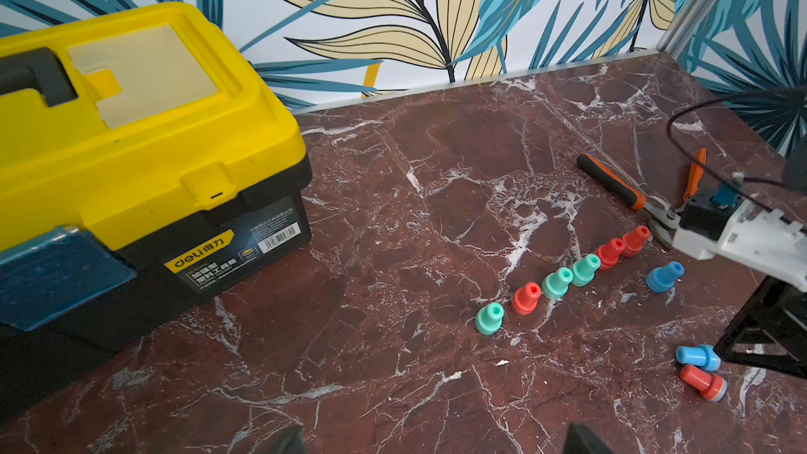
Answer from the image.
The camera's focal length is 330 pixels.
**Which way should the teal-green cylindrical plastic stamp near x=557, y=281 slide to get closer to the centre of the photo, right or left?**
Left.

**For someone standing in front of the camera and facing it, is the teal-green cylindrical plastic stamp to their right or left?**
Left.

